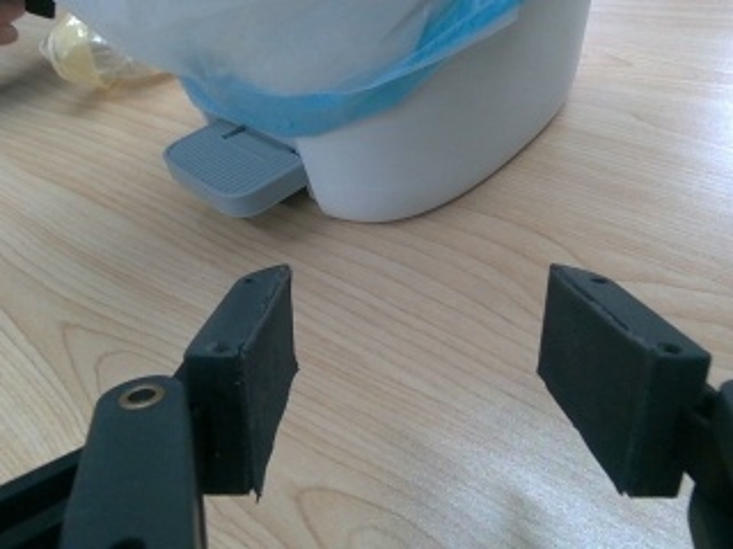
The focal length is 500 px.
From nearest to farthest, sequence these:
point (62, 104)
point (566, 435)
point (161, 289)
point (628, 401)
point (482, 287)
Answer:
1. point (628, 401)
2. point (566, 435)
3. point (482, 287)
4. point (161, 289)
5. point (62, 104)

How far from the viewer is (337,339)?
0.181 m

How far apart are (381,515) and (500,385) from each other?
5.4cm

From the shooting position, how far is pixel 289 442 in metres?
0.157

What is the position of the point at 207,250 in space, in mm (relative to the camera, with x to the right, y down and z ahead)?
(-71, -11, 224)

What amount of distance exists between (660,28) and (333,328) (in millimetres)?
280

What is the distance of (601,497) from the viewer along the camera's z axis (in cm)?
13.3

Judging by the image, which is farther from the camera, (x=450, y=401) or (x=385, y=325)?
(x=385, y=325)

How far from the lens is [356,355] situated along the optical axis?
0.175 meters

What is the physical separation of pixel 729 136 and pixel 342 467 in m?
0.222

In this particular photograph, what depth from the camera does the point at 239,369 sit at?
0.070 meters

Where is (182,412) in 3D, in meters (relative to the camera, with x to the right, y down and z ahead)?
(-0.023, 0.017, 0.063)

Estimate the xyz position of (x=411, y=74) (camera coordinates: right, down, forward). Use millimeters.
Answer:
(14, -63, 156)

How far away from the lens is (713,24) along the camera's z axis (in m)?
0.292

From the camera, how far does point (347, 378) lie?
0.169 metres

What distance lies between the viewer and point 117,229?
9.63 inches

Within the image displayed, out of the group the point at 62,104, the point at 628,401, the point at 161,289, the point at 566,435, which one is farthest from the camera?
the point at 62,104

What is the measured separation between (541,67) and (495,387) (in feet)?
0.451

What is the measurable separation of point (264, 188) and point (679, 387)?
162 millimetres

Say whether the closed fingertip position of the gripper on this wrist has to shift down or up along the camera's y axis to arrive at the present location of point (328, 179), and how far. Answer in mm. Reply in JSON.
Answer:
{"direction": "up", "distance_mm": 44}

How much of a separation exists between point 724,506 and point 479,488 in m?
0.084

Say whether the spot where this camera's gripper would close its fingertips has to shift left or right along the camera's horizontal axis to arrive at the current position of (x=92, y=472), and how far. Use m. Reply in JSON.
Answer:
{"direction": "left", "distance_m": 0.040}

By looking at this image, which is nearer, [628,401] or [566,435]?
[628,401]

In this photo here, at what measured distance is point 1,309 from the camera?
0.720 feet

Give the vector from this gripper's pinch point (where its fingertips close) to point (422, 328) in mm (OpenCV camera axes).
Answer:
(9, 13, 66)

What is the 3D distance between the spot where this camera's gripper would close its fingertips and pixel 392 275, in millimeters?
85

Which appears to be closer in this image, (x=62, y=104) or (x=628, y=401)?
(x=628, y=401)
